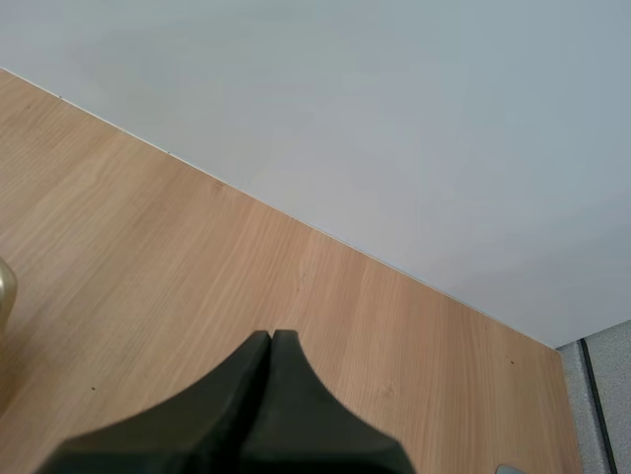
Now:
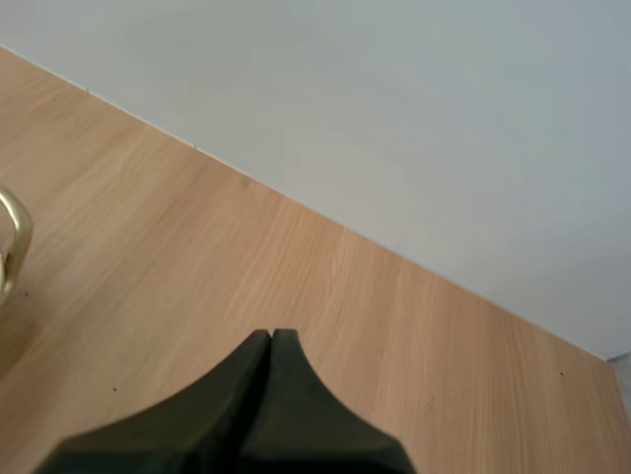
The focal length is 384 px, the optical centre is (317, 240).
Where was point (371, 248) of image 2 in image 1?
[337, 248]
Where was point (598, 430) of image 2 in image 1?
[541, 411]
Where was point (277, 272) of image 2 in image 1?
[247, 273]
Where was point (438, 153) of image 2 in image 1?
[395, 163]
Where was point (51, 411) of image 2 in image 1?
[34, 409]
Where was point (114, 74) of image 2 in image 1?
[87, 83]
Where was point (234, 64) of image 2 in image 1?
[202, 78]
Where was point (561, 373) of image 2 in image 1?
[511, 362]
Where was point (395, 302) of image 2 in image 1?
[359, 300]
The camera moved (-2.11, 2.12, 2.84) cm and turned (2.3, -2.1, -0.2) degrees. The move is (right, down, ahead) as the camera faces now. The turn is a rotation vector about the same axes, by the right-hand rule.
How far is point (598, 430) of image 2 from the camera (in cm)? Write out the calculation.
In image 1: (541, 411)
Lens distortion: small
With the camera's turn undone = (541, 411) rotated by (-2.3, 2.1, 0.2) degrees = (564, 435)
Parallax in x = 564 − 598 = -34 px
Pixels from centre = 564 − 317 = 247 px
Depth = (focal length × move right − pixels from centre × move ahead) ÷ parallax = (384 × (-2.11) − 247 × 2.84) ÷ (-34) = (-810.24 − 701.48) ÷ (-34) = -1511.72 ÷ (-34) = 44.5 cm
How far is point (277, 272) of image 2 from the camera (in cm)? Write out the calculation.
In image 1: (247, 273)
Lens distortion: small
With the camera's turn undone = (247, 273) rotated by (-2.3, 2.1, 0.2) degrees = (261, 288)
Parallax in x = 261 − 277 = -16 px
Pixels from centre = 261 − 317 = -56 px
Depth = (focal length × move right − pixels from centre × move ahead) ÷ parallax = (384 × (-2.11) − (-56) × 2.84) ÷ (-16) = (-810.24 − (-159.04)) ÷ (-16) = -651.2 ÷ (-16) = 40.7 cm
